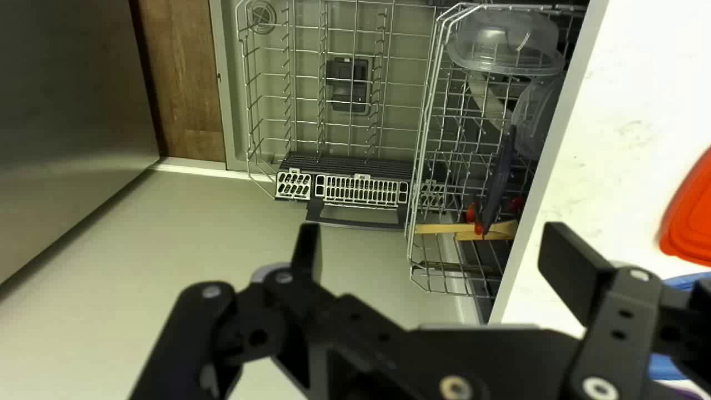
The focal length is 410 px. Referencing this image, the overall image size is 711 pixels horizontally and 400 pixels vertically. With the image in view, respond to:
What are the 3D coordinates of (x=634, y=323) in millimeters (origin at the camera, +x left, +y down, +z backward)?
(-61, 27, -90)

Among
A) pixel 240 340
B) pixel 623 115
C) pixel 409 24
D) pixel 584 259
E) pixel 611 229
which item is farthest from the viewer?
pixel 409 24

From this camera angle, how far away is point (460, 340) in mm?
93

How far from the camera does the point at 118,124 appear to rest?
1.161 metres

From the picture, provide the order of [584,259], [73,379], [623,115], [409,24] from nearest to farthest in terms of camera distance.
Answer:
[584,259], [623,115], [73,379], [409,24]

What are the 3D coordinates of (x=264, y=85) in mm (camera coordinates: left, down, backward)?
(264, -325, -1146)

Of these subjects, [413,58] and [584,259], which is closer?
[584,259]

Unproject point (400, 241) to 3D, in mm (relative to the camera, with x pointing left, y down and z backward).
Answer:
(-106, 102, -1020)

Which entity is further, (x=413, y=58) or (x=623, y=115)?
(x=413, y=58)

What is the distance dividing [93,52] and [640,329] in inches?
49.88

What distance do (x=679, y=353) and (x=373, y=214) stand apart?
0.972 metres

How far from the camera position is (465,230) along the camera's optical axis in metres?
0.895

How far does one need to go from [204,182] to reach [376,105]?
63.8 centimetres

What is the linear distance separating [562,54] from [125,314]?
0.949 metres

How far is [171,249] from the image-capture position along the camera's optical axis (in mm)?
1031

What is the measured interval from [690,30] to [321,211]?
0.846 meters

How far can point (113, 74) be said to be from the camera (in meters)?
1.123

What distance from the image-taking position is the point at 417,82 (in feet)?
3.601

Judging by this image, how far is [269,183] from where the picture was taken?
4.254 ft

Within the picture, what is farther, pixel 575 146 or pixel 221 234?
pixel 221 234

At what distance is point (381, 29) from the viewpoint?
3.404 feet

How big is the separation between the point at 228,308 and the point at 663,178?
19.22 inches

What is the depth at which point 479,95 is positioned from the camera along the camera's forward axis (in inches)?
31.36
